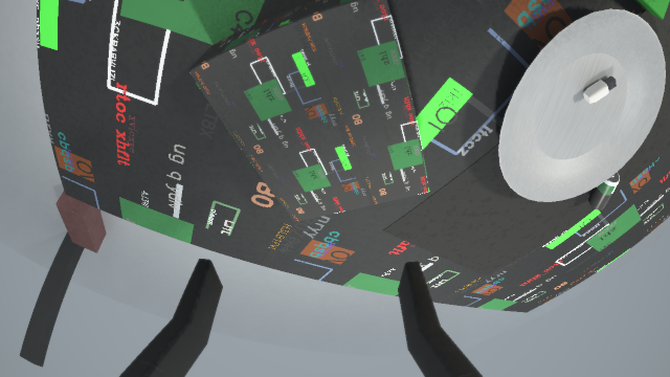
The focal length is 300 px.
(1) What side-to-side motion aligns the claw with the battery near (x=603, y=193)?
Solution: right by 324 millimetres
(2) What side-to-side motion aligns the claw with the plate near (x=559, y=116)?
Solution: right by 205 millimetres
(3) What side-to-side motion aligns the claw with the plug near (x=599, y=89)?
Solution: right by 227 millimetres
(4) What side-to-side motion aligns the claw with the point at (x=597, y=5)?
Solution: right by 206 millimetres
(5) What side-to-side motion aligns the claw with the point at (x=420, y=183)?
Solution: right by 72 millimetres
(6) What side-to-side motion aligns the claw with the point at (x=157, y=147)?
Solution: left by 147 millimetres
